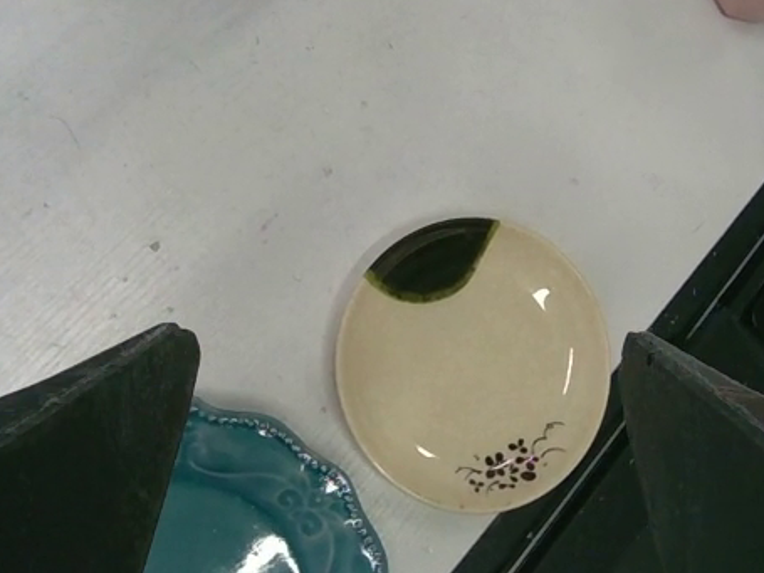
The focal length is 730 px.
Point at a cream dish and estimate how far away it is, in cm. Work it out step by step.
Pixel: (472, 360)
Endpoints: (472, 219), (472, 513)
Size in the image = 513 - 219 = 294 px
Real size ≈ 15.1 cm
Distance from the camera = focal length · real size / size in the image = 730 · 15.1 / 294 = 37.5 cm
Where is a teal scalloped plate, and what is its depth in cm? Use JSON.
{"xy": [242, 557], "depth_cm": 33.7}
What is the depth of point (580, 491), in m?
0.404
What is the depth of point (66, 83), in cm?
34.8
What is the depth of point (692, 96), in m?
0.464
